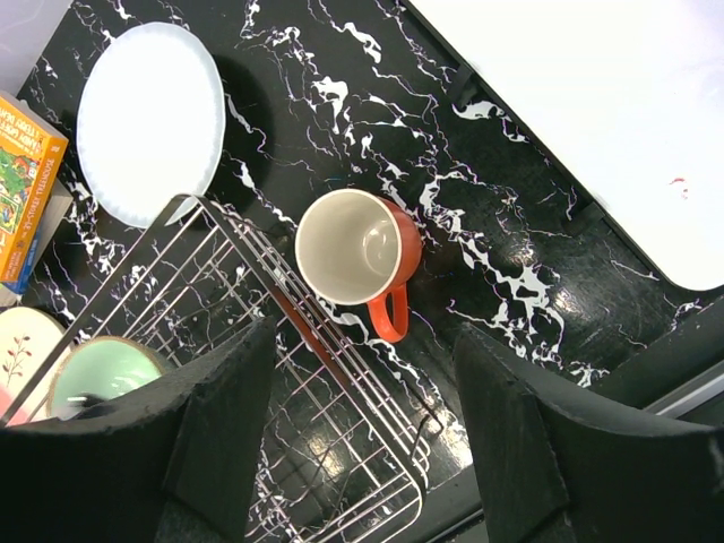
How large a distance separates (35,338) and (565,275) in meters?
0.66

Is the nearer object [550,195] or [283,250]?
[550,195]

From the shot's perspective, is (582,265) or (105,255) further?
(105,255)

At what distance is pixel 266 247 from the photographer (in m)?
0.46

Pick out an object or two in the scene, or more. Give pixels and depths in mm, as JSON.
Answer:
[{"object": "orange-red mug", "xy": [356, 247], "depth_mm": 405}, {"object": "rack", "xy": [293, 373], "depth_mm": 455}]

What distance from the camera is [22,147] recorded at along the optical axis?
19.98 inches

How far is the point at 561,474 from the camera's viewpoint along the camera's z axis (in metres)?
0.07

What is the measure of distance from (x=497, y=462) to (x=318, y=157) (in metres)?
0.38

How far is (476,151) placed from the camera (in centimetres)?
37.8

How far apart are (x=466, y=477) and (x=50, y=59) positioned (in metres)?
0.70

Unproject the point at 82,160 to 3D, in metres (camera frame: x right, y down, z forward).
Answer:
(-0.320, -0.131, 0.493)

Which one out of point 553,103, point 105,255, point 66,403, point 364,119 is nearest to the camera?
point 553,103

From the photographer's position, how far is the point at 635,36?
0.861 ft

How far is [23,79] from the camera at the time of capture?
58.2 cm

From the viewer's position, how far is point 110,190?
48.6 cm

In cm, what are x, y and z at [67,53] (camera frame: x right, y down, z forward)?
(-37.8, -28.1, 55.3)

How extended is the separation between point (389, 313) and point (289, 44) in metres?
0.29

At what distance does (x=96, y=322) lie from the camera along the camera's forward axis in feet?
1.83
